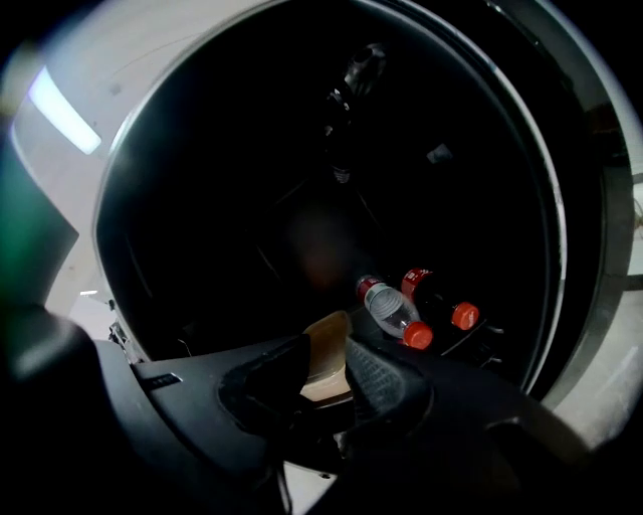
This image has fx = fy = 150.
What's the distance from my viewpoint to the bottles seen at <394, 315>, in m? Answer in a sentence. Measured from the camera, the bottles seen at <394, 315> is 0.206m away.
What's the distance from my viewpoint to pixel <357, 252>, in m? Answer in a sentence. Measured from the camera, pixel <357, 252> is 0.365m away.
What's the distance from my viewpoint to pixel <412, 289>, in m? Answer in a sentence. Measured from the camera, pixel <412, 289> is 0.211m away.
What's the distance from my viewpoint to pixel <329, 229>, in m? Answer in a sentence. Measured from the camera, pixel <329, 229> is 0.362m away.
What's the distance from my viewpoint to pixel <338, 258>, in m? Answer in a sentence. Measured from the camera, pixel <338, 258> is 0.371m away.
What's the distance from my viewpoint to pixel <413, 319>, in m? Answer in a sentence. Measured from the camera, pixel <413, 319> is 0.186m away.
